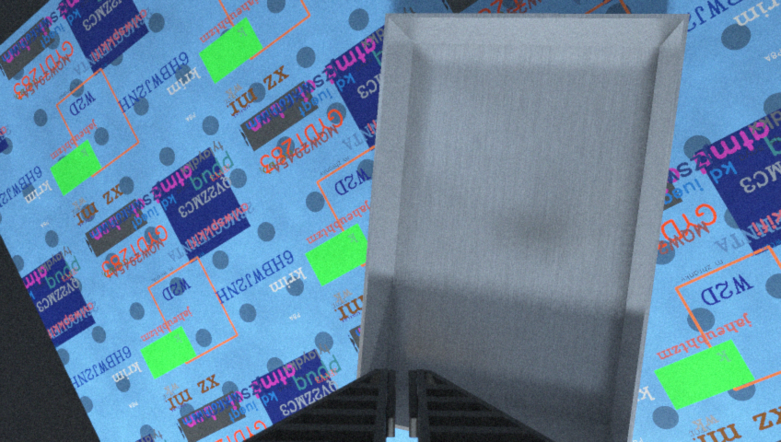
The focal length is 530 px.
end effector to the bin at 521,210 axial (m) = 0.256
forward distance from the gripper tips along the gripper's axis to pixel 580,299 (m) = 0.233
the bin at 521,210 lateral side vs the fingertips = right
pixel 367,357 along-axis offset from the jaw tips (m) = 0.212
side offset from the gripper to pixel 580,299 (m) = 0.128 right
gripper lateral delta to pixel 124,287 (m) = 0.261 left
remaining fingertip advance to pixel 124,287 (m) = 0.333
